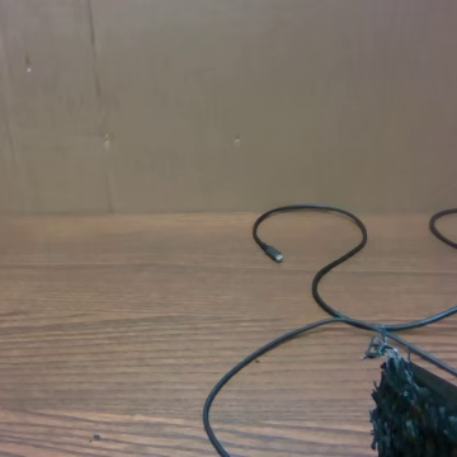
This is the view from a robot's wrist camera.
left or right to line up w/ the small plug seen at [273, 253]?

My answer: right.

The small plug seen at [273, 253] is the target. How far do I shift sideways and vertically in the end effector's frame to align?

The gripper should go 11.1 cm right and 16.8 cm down.

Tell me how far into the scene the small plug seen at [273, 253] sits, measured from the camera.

50.4 cm, roughly.

